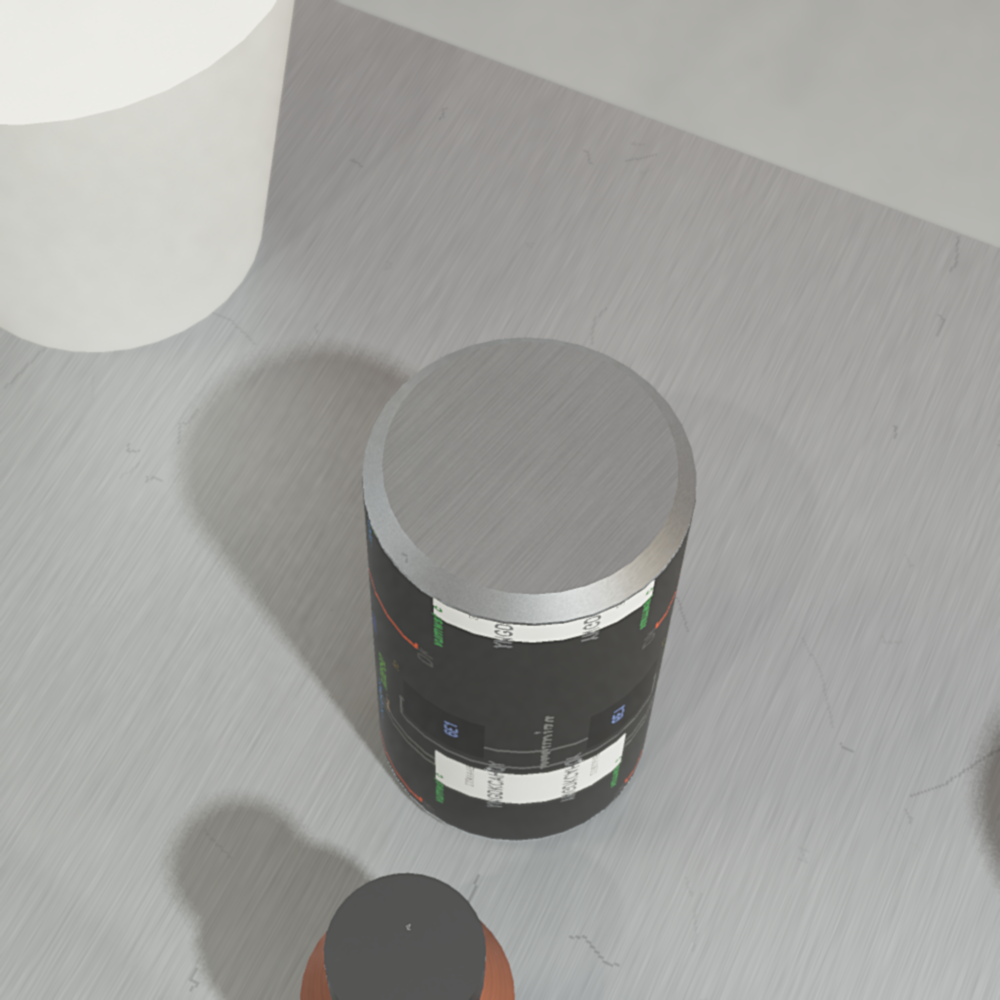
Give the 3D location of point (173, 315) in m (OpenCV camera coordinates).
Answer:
(-0.089, -0.050, 0.542)

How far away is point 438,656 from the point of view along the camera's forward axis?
400 mm

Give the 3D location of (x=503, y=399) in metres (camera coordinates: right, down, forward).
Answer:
(0.001, -0.020, 0.397)

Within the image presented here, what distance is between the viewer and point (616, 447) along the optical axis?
392 mm

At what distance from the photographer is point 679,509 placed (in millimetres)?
387

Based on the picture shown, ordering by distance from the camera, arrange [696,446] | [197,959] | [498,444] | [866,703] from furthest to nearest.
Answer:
[696,446], [866,703], [197,959], [498,444]

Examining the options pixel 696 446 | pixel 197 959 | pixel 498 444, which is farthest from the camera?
pixel 696 446

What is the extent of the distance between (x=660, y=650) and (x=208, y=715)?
127 millimetres

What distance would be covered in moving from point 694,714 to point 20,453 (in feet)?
0.628

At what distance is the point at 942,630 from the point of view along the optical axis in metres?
0.510

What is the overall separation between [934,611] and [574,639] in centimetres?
16.1

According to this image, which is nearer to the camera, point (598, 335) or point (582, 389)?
point (582, 389)

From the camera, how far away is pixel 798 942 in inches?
18.40

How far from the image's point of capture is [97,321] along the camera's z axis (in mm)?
531

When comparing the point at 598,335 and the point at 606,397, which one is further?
the point at 598,335

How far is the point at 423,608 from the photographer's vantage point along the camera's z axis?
1.267 feet

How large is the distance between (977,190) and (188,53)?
1.022 m

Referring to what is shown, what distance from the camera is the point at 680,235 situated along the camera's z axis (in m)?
0.574

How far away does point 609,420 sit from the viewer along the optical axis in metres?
0.395

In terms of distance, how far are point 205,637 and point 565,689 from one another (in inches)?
5.27

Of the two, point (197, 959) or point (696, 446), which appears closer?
point (197, 959)

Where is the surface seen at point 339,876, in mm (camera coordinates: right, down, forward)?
(-38, 89, 473)

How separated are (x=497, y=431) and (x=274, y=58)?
14.1cm
